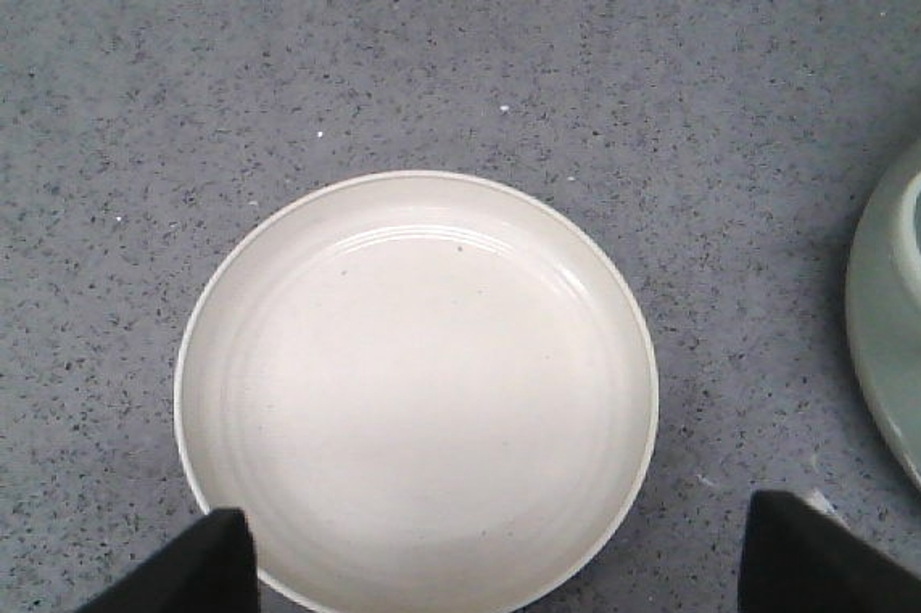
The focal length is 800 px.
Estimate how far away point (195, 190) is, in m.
0.38
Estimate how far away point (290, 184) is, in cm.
38.6
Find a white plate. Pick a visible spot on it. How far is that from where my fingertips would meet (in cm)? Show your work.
Where the fingertips would meet: pixel (499, 551), depth ≈ 12.0 cm
White plate: pixel (419, 403), depth ≈ 34.8 cm
Forward = object depth - fingertip depth = 34.8 - 12.0 = 22.8 cm
Right of the fingertips ≈ -3.5 cm
Down from the fingertips ≈ -0.8 cm
Straight-line distance = sqrt(forward^2 + right^2 + down^2) = sqrt(22.8^2 + (-3.5)^2 + (-0.8)^2) = 23.1 cm
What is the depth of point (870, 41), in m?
0.45
